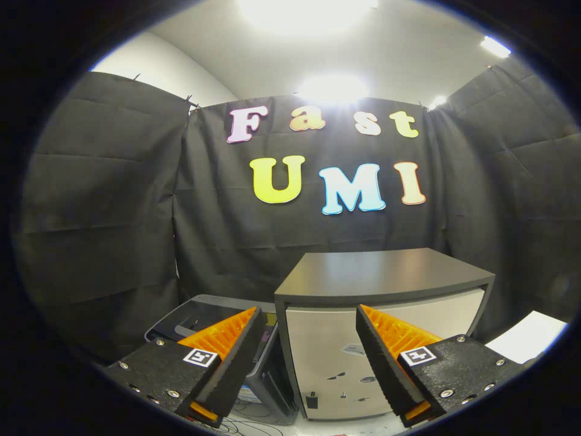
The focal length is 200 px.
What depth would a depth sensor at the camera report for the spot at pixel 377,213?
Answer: 99.8 centimetres
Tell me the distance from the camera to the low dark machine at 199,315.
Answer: 57.9 centimetres
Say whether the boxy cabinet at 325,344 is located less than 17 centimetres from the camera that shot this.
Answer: no
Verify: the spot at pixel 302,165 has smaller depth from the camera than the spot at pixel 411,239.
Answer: no
